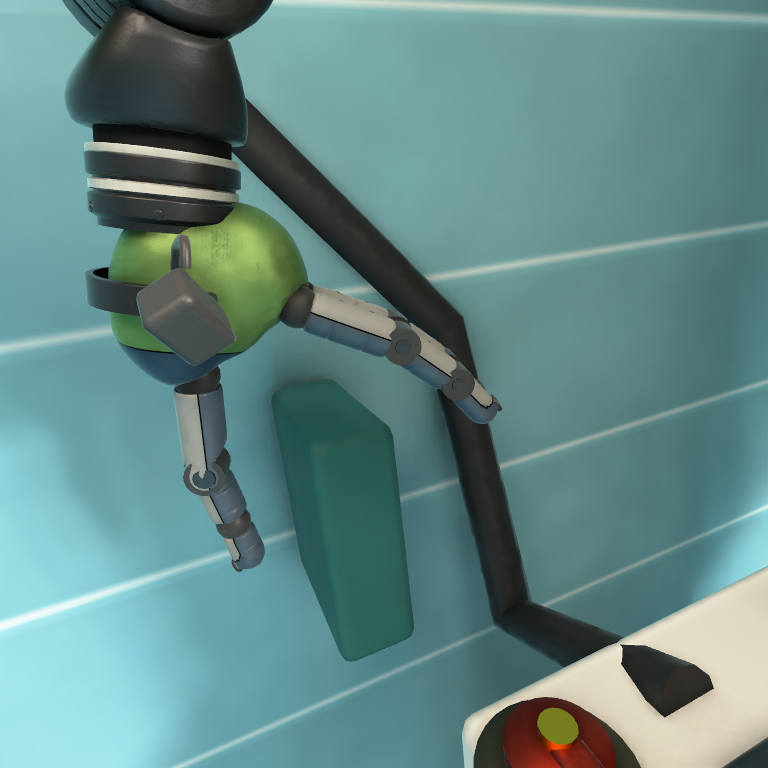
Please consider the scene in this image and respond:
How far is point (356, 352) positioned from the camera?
0.469 metres

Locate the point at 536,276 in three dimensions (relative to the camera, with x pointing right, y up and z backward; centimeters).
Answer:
(15.8, 11.1, -52.4)

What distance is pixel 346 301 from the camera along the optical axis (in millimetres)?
245

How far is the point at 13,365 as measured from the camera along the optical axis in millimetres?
368

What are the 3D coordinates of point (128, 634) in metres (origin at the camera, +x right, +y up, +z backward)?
(-0.229, -0.224, -0.453)

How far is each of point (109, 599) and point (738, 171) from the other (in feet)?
2.636

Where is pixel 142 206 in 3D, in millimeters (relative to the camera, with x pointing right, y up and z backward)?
(-90, 66, -188)

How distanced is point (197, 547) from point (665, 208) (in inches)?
23.80

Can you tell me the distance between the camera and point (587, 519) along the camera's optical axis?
64.9 cm

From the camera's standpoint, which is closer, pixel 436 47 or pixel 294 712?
pixel 436 47

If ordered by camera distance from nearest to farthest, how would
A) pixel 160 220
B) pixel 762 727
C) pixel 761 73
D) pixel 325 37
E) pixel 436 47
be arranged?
pixel 160 220 → pixel 762 727 → pixel 325 37 → pixel 436 47 → pixel 761 73

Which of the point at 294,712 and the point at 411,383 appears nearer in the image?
the point at 411,383

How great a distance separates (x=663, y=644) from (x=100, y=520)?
0.438m

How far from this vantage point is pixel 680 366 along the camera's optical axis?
2.110ft

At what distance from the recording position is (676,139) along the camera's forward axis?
1.800 ft

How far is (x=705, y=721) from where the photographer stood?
0.296 meters

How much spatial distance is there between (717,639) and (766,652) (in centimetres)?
2.7

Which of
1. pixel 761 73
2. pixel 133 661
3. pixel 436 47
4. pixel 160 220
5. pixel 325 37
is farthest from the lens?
pixel 761 73

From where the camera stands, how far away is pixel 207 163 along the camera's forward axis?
0.194m

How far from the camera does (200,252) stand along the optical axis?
0.199 meters

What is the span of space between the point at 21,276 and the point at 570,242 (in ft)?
1.601

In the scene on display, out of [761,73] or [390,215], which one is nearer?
[390,215]

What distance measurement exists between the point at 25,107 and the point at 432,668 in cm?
66.3
